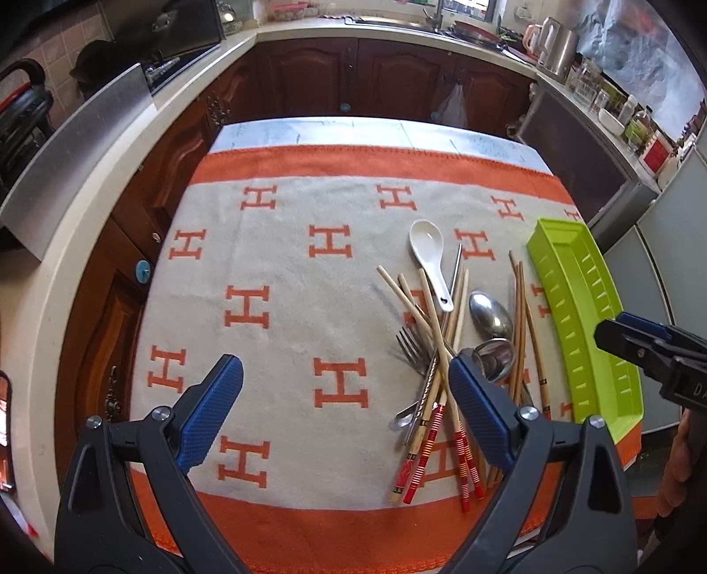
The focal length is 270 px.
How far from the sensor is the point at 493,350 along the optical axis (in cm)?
21.4

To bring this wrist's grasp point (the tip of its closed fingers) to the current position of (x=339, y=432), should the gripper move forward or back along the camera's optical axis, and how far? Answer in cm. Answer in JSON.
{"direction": "forward", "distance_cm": 7.2}

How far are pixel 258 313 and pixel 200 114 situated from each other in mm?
494

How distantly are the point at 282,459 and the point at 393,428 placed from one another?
0.326 ft

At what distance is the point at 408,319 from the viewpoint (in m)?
0.255

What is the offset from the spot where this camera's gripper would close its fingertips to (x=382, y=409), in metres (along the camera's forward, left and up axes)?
(0.083, -0.031, -0.080)

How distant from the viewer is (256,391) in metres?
0.216

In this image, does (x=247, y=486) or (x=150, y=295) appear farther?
(x=150, y=295)

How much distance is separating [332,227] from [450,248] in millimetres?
140

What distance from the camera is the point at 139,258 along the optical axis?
0.332m

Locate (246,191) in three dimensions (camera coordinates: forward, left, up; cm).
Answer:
(32.9, 13.1, 11.3)

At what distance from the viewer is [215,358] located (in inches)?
8.94

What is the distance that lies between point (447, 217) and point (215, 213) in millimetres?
294

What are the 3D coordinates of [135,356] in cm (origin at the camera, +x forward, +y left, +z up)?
(21.9, 22.7, -8.5)

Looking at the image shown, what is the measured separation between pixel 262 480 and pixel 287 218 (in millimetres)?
276

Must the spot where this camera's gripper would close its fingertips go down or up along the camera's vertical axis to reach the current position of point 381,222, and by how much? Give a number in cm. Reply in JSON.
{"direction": "up", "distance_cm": 9.9}

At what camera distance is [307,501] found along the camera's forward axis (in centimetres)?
16.9

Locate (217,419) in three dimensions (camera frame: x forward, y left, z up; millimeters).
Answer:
(85, 49, -54)

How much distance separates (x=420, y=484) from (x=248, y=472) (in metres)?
0.149

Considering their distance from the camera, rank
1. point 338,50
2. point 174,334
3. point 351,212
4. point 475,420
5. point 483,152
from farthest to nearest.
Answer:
1. point 338,50
2. point 483,152
3. point 351,212
4. point 174,334
5. point 475,420

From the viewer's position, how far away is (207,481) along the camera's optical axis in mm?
168

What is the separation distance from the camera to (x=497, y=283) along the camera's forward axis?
0.279 meters

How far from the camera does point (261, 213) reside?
0.312m

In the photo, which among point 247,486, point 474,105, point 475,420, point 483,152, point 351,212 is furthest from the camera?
point 474,105

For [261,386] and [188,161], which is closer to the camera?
[261,386]

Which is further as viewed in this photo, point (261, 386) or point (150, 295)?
point (150, 295)

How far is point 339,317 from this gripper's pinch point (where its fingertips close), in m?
0.124
